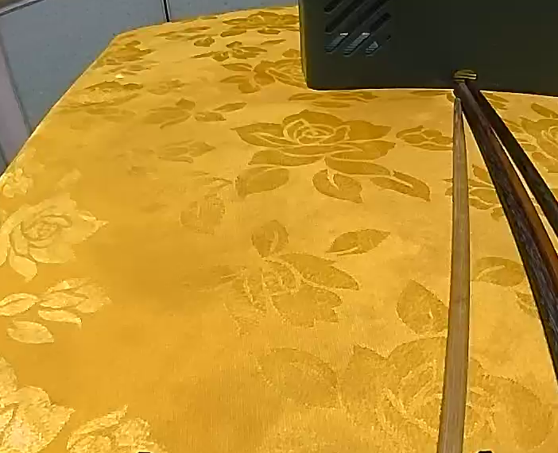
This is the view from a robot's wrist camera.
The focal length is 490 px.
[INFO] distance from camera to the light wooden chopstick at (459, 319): 6.0 inches.
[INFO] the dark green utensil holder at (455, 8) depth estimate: 10.9 inches.
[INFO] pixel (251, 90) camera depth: 12.7 inches.
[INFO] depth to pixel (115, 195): 9.2 inches.
